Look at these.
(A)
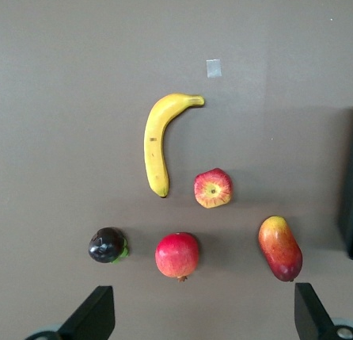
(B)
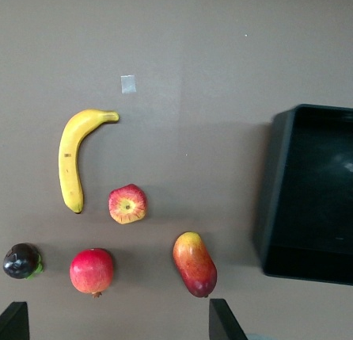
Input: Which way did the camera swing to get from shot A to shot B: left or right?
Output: Right.
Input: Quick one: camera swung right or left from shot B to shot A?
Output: Left.
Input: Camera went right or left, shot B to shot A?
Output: Left.
